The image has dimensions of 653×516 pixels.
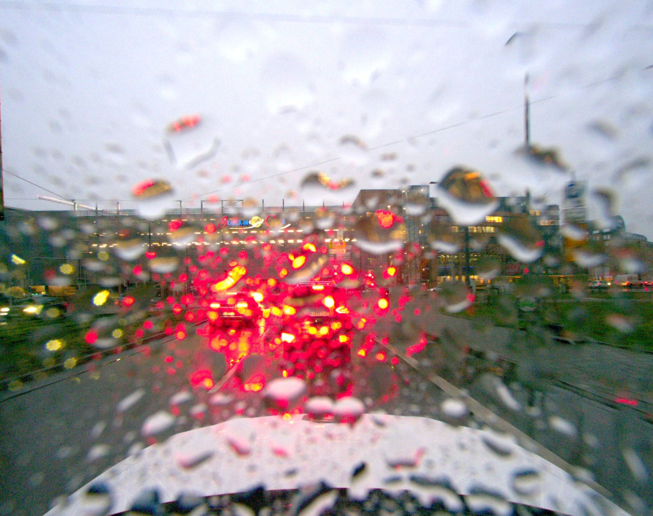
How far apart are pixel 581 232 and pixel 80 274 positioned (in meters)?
50.8

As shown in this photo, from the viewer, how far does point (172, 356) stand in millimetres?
7612

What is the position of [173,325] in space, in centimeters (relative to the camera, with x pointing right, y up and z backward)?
(-675, -297, -1407)

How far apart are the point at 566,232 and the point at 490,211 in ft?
5.63

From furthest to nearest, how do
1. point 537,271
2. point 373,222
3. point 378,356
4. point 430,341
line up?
point 373,222
point 430,341
point 537,271
point 378,356

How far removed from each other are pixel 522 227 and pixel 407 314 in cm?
892

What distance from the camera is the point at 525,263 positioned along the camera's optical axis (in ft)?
27.1

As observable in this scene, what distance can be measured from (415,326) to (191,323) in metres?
9.83

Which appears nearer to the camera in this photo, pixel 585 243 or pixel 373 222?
pixel 585 243

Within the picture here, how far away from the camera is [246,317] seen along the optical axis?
14.1 meters

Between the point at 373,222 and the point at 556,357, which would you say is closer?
the point at 556,357

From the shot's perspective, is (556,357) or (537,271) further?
(537,271)

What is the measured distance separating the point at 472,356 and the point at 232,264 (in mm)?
25713

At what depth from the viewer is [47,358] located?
22.4 feet

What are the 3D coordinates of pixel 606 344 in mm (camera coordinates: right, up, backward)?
(6339, -1953, -7256)

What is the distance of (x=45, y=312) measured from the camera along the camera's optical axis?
70.1 feet

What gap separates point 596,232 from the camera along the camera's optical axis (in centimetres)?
768

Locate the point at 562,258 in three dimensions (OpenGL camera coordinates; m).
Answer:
(5.67, -0.03, -7.92)

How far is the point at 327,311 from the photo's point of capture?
820 centimetres

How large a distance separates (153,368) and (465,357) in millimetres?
6643

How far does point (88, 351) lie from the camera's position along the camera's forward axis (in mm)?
7573

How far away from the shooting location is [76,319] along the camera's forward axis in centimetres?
1957

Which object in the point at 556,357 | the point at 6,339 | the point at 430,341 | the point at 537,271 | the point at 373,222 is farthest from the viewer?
the point at 373,222
